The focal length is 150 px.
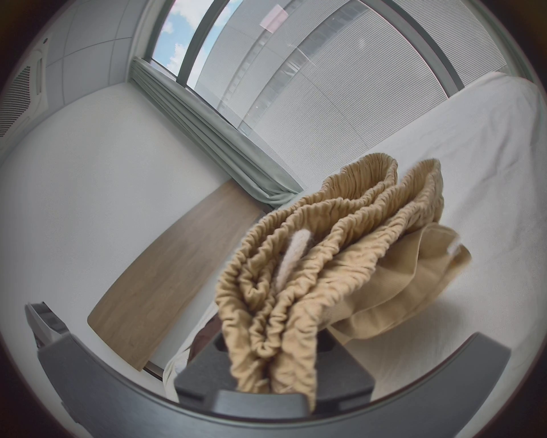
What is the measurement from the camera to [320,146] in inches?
37.01

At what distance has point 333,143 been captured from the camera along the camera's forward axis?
88.8 centimetres

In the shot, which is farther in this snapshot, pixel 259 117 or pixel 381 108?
pixel 259 117

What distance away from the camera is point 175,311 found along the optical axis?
626 mm

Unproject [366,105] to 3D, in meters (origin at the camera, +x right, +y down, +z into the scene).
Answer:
(0.559, -0.677, 0.652)

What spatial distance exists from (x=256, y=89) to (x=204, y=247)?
45.75 inches

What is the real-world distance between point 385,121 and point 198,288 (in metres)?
1.488

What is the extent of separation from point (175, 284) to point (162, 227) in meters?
0.363

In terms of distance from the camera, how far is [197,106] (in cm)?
93.2

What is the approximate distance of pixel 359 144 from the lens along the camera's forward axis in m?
0.807

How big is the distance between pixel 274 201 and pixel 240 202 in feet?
0.891

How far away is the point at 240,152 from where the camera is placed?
1.061m

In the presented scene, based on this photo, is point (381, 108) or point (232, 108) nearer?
point (381, 108)

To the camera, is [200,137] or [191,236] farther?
[200,137]

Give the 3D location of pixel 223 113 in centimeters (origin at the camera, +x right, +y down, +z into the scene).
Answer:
(-43.1, -92.3, 109.5)

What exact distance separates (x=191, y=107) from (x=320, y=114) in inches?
39.78

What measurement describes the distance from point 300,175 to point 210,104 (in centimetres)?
106.0

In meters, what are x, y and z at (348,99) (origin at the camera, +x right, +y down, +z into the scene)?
(0.456, -0.719, 0.681)

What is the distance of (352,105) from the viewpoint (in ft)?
2.260

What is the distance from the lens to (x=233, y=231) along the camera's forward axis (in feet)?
3.417

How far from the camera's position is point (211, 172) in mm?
1168
